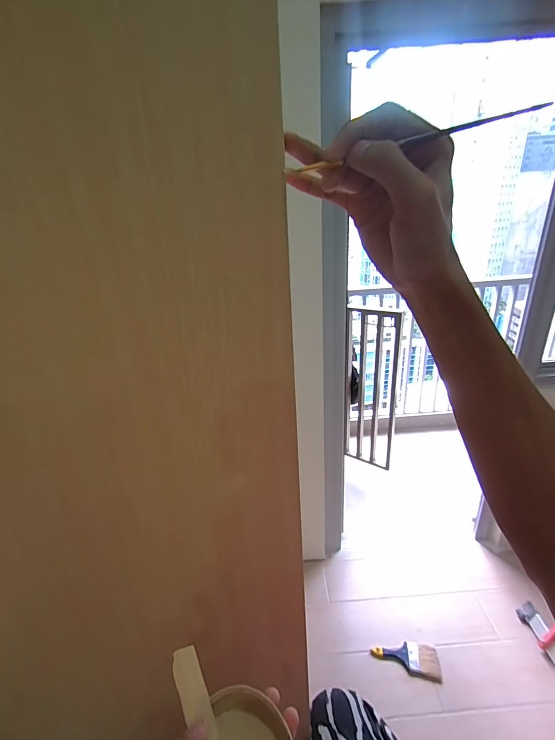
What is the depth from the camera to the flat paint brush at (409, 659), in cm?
128.5
